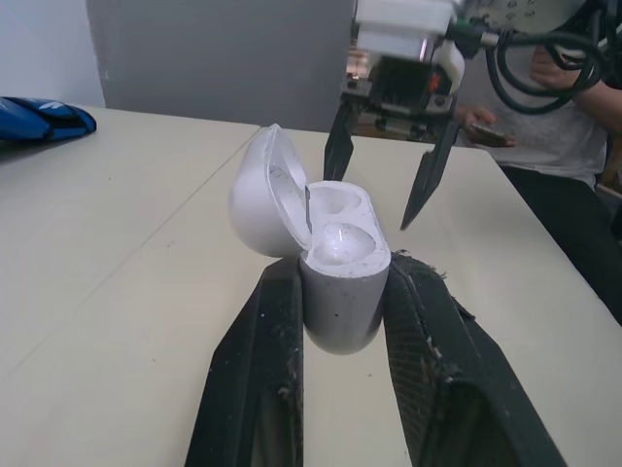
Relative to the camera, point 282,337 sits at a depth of 6.5 cm.
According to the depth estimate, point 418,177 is 25.2 cm from the camera.
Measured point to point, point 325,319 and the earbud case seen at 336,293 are 0.8 cm apart.
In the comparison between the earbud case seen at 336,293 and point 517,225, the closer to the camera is the earbud case seen at 336,293.
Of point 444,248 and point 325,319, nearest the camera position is point 325,319.
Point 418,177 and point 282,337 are 20.8 cm apart.
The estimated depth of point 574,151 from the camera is 97.6 cm.
